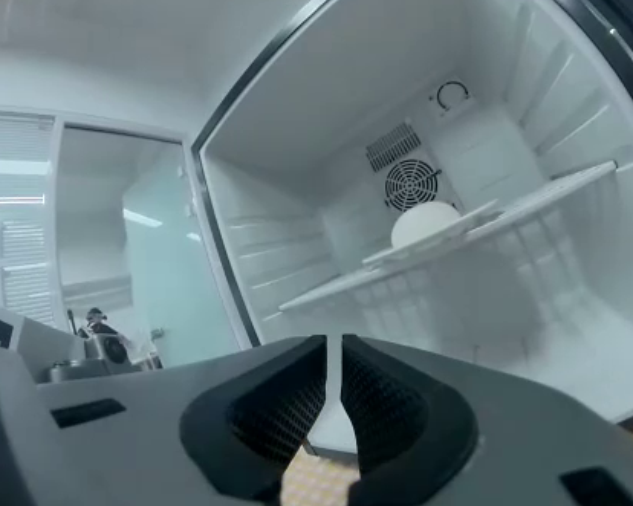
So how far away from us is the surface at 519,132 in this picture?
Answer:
21.2 cm
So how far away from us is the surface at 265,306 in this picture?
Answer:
27.8 cm
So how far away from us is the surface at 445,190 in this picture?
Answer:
29.3 cm
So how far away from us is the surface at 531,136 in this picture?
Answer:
19.0 cm
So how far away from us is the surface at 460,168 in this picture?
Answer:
27.6 cm
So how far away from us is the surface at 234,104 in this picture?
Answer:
22.9 cm
